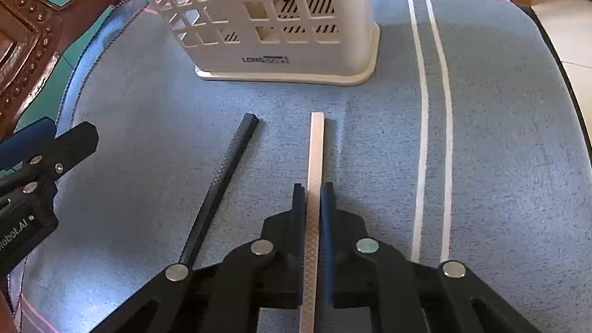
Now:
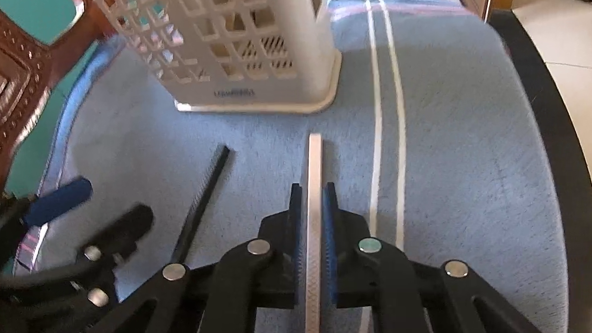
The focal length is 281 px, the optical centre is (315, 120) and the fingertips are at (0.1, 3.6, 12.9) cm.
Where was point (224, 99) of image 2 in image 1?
[253, 66]
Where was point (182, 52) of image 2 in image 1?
[211, 12]
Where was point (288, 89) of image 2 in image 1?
[328, 57]
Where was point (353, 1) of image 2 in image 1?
out of view
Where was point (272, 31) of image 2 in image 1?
out of view
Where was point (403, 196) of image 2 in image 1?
[451, 177]
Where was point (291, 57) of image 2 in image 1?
[337, 21]
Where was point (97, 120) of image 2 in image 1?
[108, 88]
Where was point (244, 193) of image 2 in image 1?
[274, 169]
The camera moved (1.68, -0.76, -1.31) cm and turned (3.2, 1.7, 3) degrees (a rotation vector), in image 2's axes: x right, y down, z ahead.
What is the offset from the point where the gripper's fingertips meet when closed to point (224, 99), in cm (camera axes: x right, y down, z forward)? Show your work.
Match in image 1: (253, 66)
Lens distortion: too large to triangulate
Depth by eye ≈ 18.6 cm
Right of the camera ≈ -6.2 cm
Down from the camera ≈ -1.4 cm
Offset = (right, down, depth) - fingertips = (-6.2, -1.4, 18.6) - (0.1, 3.6, 12.9) = (-6.3, -5.0, 5.7) cm
Would closing now pinch that exact spot? no
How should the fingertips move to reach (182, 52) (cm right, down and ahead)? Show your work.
Match in image 1: (211, 12)
Lens distortion: too large to triangulate
Depth by eye ≈ 15.3 cm
Right of the camera ≈ -8.1 cm
Down from the camera ≈ -4.1 cm
Offset = (right, down, depth) - fingertips = (-8.1, -4.1, 15.3) - (0.1, 3.6, 12.9) = (-8.2, -7.7, 2.4) cm
Would closing now pinch that exact spot? no
